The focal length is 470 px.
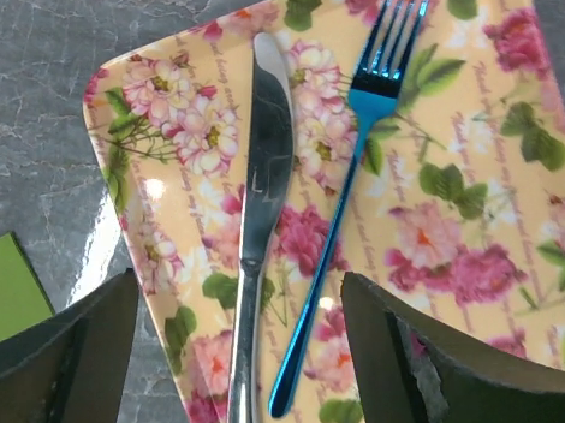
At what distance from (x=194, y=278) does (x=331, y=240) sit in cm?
7.3

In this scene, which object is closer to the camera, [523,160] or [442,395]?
[442,395]

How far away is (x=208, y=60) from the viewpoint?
0.770 ft

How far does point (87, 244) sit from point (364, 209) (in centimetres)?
14.7

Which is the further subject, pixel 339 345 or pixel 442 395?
pixel 339 345

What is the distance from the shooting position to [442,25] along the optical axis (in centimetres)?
23.3

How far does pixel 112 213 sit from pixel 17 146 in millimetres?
63

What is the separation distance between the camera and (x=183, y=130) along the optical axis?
0.777 feet

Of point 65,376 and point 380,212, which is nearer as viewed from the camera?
point 65,376

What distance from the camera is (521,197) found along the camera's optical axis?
0.782 ft

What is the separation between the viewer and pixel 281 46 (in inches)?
9.23

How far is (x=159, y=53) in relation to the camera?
0.739 ft

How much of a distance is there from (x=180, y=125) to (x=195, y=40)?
1.65 inches

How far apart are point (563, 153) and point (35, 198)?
26.4cm

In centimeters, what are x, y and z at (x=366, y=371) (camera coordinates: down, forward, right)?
(4.3, 12.7, 2.2)

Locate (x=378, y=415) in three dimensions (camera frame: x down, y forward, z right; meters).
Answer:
(0.050, 0.116, 0.023)

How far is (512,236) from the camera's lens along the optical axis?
0.785 feet

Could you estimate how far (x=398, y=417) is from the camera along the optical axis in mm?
101

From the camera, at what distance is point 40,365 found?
0.077 m

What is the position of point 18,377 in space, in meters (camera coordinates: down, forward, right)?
(0.026, 0.070, -0.041)

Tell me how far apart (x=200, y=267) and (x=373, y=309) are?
0.139 m
